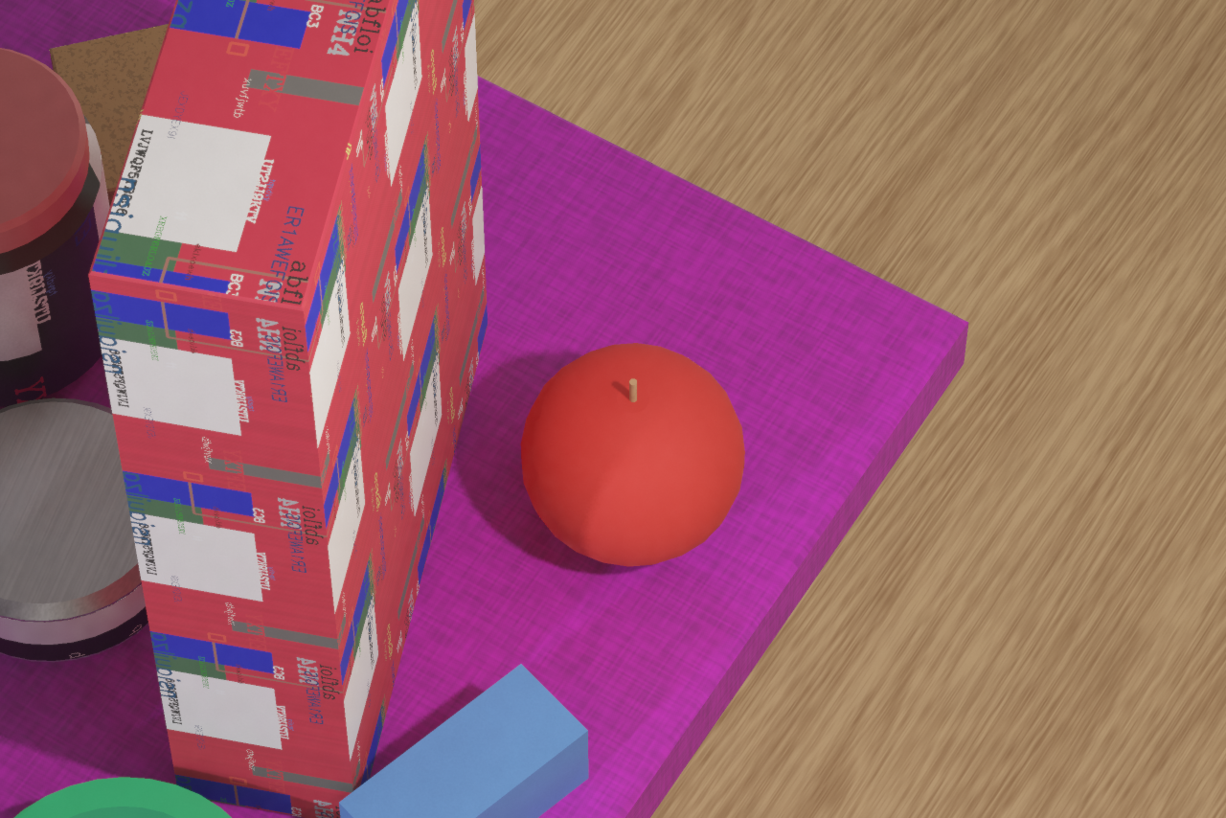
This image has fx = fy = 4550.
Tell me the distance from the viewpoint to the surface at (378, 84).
About 126 cm.
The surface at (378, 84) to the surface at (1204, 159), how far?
About 148 cm.
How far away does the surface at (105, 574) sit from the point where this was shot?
About 146 cm.
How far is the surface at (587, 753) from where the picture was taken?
About 145 cm.
